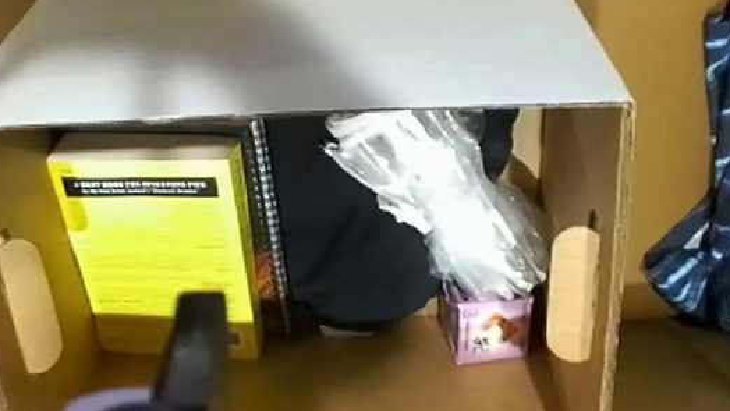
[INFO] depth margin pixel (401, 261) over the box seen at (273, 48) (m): 0.187
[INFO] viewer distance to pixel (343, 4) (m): 0.740
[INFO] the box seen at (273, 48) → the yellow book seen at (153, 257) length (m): 0.221
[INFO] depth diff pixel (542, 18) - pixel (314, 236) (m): -0.136
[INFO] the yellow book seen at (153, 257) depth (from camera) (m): 0.793
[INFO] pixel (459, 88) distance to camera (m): 0.602
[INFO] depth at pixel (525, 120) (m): 0.819
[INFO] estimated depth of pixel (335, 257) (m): 0.849
